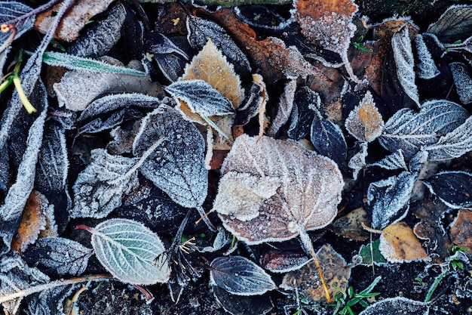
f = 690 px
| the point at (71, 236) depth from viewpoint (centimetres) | 55.8 |
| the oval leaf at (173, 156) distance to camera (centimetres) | 54.1 |
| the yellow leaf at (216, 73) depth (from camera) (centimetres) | 53.7 |
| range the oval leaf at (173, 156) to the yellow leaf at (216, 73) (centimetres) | 7.2 |
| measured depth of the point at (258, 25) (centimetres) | 54.2 |
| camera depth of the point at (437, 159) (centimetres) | 55.7 |
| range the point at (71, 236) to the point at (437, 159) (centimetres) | 30.2 |
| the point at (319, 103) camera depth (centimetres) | 55.2 |
